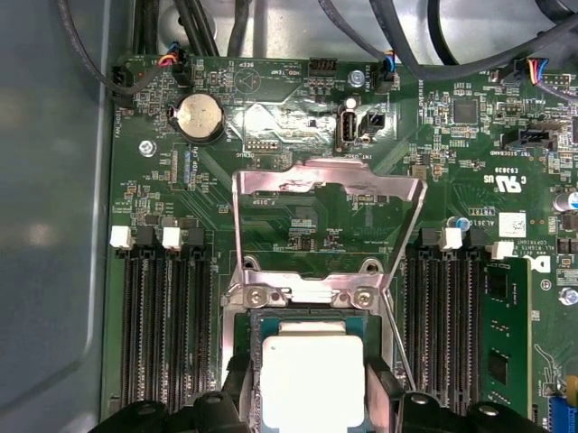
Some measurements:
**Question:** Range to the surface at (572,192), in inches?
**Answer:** I'd say 6.3 inches.

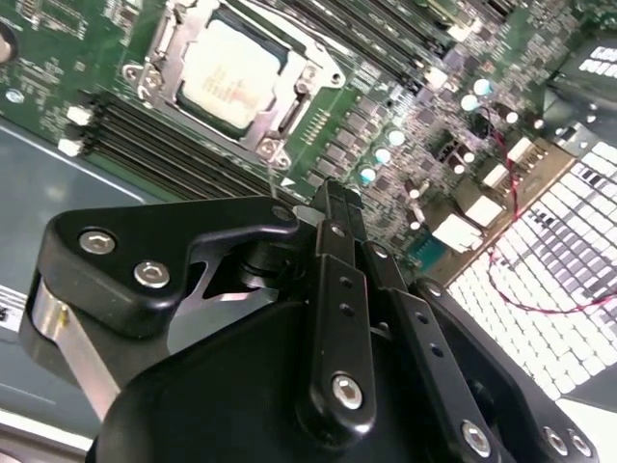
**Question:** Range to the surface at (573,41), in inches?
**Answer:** I'd say 7.5 inches.

